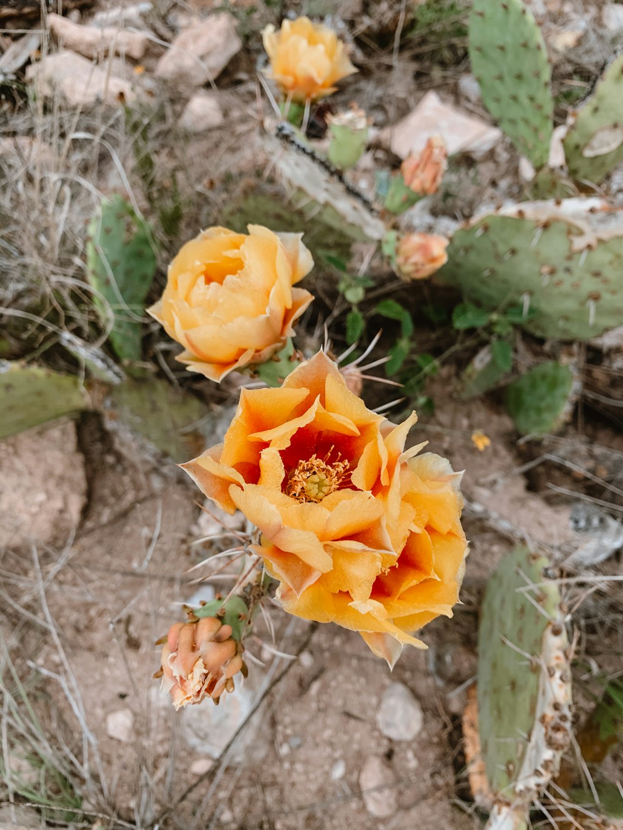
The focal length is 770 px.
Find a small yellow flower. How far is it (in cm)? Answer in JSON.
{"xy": [306, 58], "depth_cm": 49.0}
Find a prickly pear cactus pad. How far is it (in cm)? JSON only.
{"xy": [523, 682], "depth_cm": 43.8}
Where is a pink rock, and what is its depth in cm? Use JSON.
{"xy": [200, 51], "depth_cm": 74.0}
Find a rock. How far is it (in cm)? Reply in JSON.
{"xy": [440, 125], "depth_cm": 73.6}
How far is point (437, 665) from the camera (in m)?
0.569
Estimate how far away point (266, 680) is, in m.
0.526
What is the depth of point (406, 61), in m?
0.785
